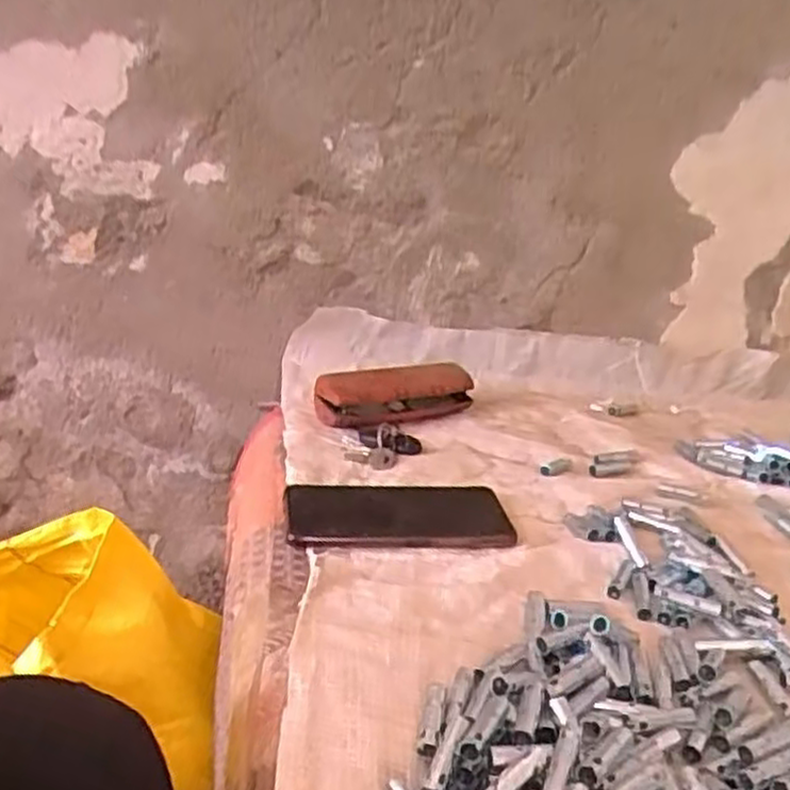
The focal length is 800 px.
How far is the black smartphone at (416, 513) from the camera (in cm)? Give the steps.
Edge pixels: (286, 516), (510, 519)
True size parallel to the image plane ≈ 16.9 cm
Size in pixels = √((510 - 286)² + (519 - 516)²) = 224 px
Depth = focal length × true size / size in pixels = 800 × 16.9 / 224 = 60.4 cm
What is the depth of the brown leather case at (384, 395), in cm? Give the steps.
Edge pixels: (313, 402), (474, 385)
True size parallel to the image plane ≈ 15.9 cm
Size in pixels = √((474 - 313)² + (402 - 385)²) = 162 px
Depth = focal length × true size / size in pixels = 800 × 15.9 / 162 = 78.5 cm
